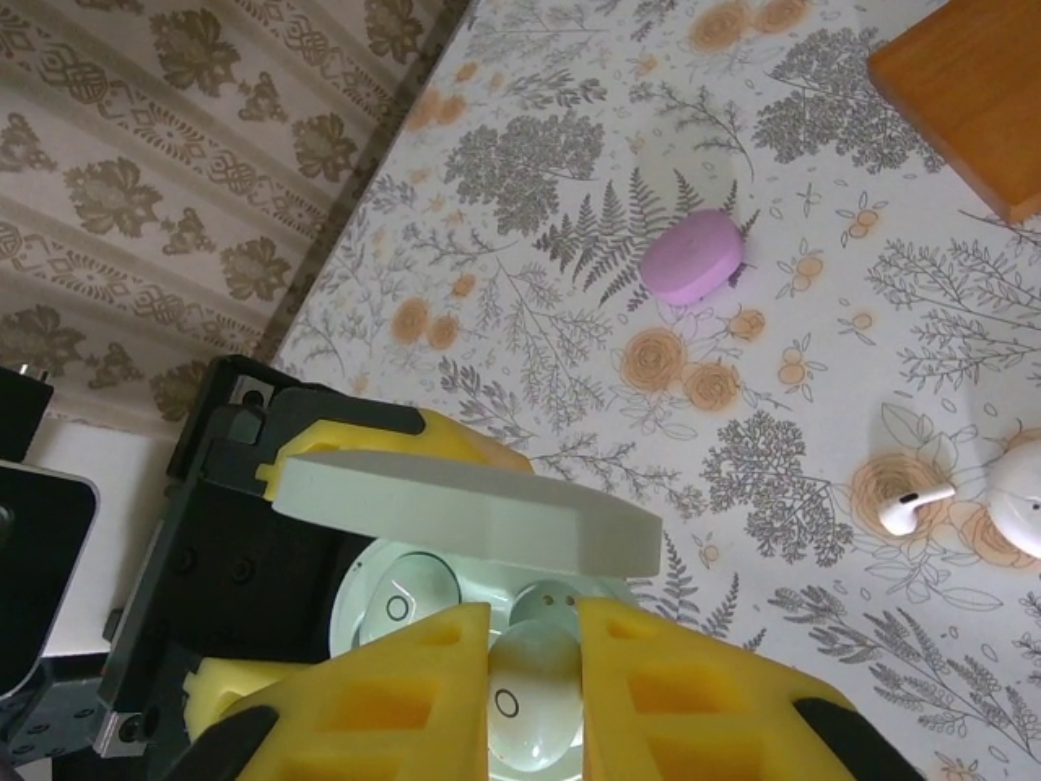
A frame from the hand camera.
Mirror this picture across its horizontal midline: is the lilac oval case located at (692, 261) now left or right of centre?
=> Right
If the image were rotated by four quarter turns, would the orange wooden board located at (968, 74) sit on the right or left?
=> Right
